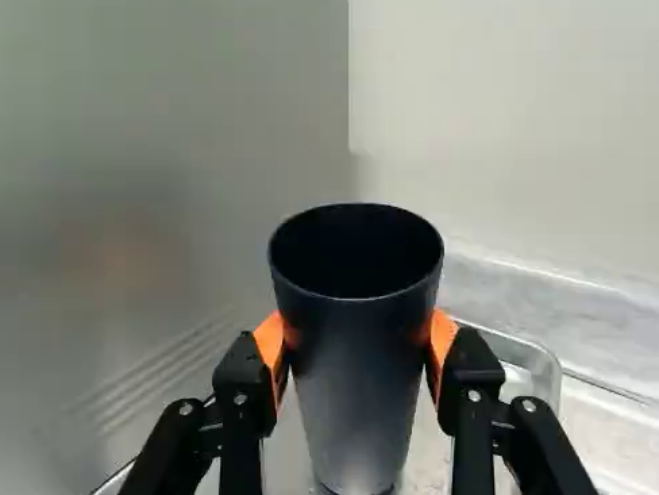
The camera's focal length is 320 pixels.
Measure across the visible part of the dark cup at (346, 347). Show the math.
Actual size ≈ 6.1 cm
Edges: (286, 337), (423, 361)
Size in pixels = sqrt((423 - 286)^2 + (361 - 337)^2) = 139 px
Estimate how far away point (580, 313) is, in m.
0.310
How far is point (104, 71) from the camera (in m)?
0.149
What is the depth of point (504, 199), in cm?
33.7
